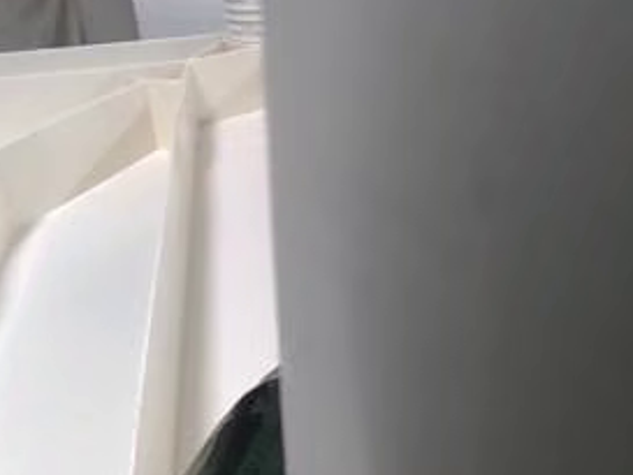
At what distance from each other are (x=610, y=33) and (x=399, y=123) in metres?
0.01

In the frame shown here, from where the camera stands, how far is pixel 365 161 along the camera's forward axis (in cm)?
5.4

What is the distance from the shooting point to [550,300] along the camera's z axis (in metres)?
0.05

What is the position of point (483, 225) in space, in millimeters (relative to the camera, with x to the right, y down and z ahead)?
(9, -1, 49)

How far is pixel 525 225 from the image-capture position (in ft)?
0.16

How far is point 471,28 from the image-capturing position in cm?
4.7

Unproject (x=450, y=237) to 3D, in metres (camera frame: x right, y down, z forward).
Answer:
(0.007, 0.000, 0.051)

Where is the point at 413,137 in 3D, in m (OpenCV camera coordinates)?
(0.005, -0.005, 0.051)

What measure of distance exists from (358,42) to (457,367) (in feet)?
0.06

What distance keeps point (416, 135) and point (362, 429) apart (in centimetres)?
1.9

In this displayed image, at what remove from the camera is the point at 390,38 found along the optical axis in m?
0.05

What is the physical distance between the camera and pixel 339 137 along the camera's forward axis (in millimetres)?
55

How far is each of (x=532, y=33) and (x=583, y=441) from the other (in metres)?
0.02

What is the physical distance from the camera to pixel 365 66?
52 millimetres

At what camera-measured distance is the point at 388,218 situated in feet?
0.18

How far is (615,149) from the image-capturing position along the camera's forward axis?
0.04 meters
